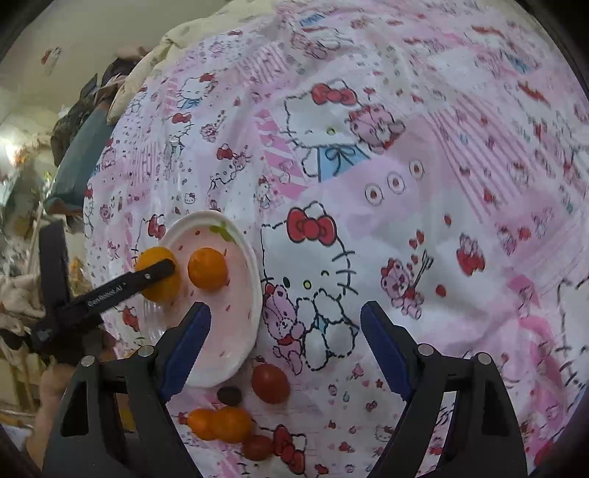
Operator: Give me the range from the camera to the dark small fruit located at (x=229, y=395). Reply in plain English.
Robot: Roughly 18.5 centimeters.
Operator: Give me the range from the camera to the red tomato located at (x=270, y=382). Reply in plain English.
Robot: Roughly 16.1 centimeters.
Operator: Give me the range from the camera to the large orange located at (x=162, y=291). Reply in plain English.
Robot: Roughly 21.6 centimeters.
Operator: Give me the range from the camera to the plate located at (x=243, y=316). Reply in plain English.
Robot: Roughly 20.9 centimeters.
